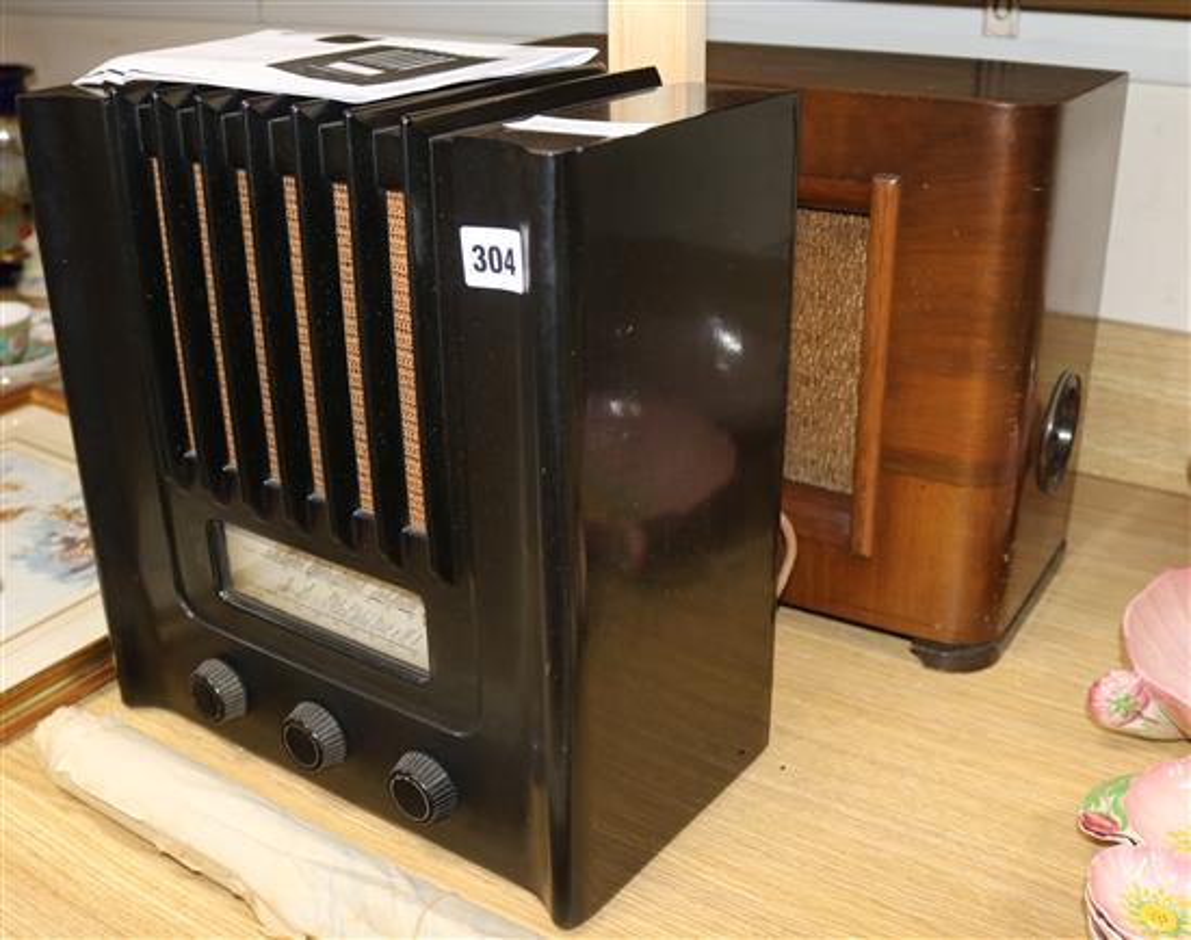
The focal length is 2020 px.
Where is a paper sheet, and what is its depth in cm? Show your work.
Pixel: (332, 66)
Edge pixels: (76, 83), (592, 53)
Apparent size = sqrt((592 - 76)**2 + (83 - 53)**2) = 517 px
Real size ~ 28.1 cm
Distance from the camera = focal length * real size / apparent size = 2020 * 28.1 / 517 = 109.8 cm
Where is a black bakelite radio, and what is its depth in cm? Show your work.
Pixel: (438, 440)
Edge pixels: (204, 89), (691, 817)
Apparent size = sqrt((691 - 204)**2 + (817 - 89)**2) = 876 px
Real size ~ 47.5 cm
Distance from the camera = focal length * real size / apparent size = 2020 * 47.5 / 876 = 109.5 cm
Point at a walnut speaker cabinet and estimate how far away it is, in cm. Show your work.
Pixel: (936, 328)
Edge pixels: (927, 661), (945, 59)
Apparent size = sqrt((945 - 927)**2 + (661 - 59)**2) = 602 px
Real size ~ 37.8 cm
Distance from the camera = focal length * real size / apparent size = 2020 * 37.8 / 602 = 126.8 cm
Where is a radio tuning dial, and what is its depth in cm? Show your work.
Pixel: (423, 789)
Edge pixels: (401, 756), (445, 817)
Apparent size = sqrt((445 - 401)**2 + (817 - 756)**2) = 75 px
Real size ~ 4.2 cm
Distance from the camera = focal length * real size / apparent size = 2020 * 4.2 / 75 = 113.1 cm
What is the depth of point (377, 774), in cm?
117.4
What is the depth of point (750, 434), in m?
1.145
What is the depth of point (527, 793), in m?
1.099
